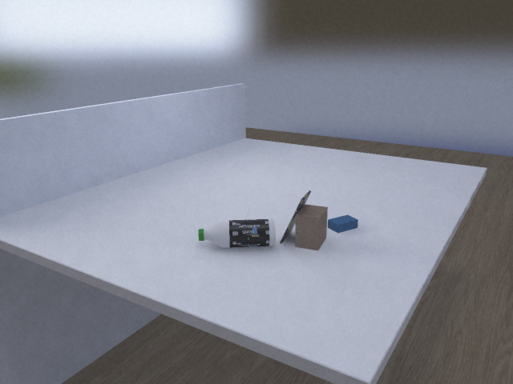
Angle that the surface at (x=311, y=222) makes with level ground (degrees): 90°
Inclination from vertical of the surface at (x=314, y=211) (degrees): 90°
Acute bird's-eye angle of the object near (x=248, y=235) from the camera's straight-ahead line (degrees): 86°
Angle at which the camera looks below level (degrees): 19°
